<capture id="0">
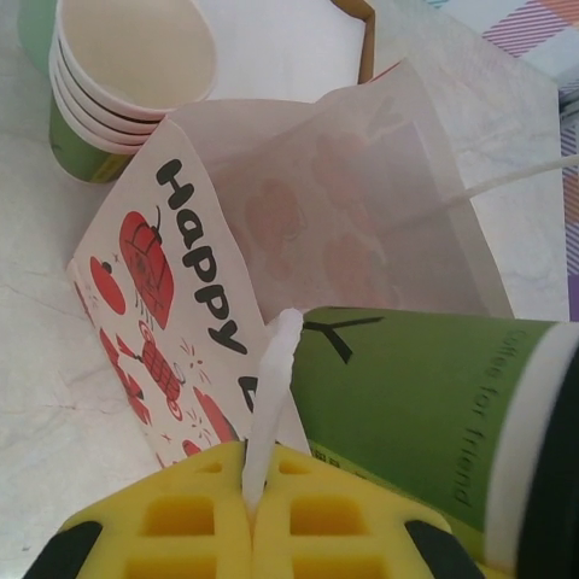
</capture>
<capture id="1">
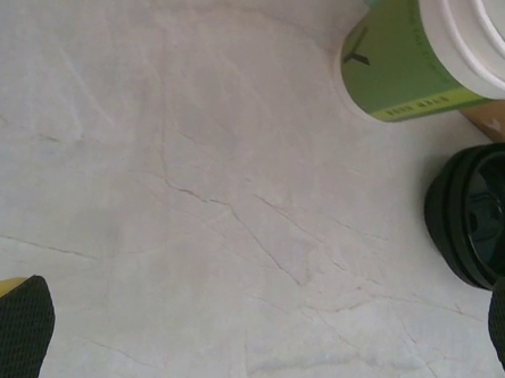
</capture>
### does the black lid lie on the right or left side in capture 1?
right

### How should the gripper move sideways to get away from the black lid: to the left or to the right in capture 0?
left

